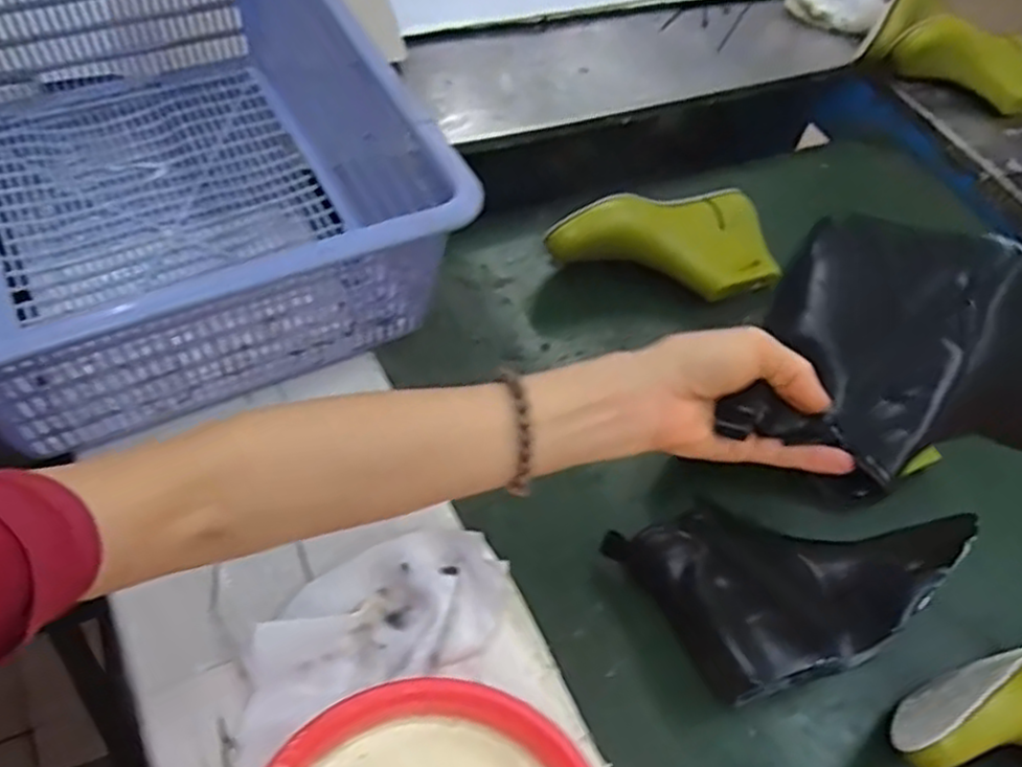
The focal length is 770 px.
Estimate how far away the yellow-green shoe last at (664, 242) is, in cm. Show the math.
Opposite edges: (549, 253), (766, 244)
True size ≈ 21.0 cm
Size in the image = sqrt((766 - 549)^2 + (253 - 244)^2) = 217 px
Depth = focal length * true size / size in the image = 770 * 21.0 / 217 = 74.5 cm
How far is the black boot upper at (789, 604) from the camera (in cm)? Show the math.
Opposite edges: (660, 612), (976, 518)
True size ≈ 24.1 cm
Size in the image = sqrt((976 - 660)^2 + (612 - 518)^2) = 330 px
Depth = focal length * true size / size in the image = 770 * 24.1 / 330 = 56.2 cm
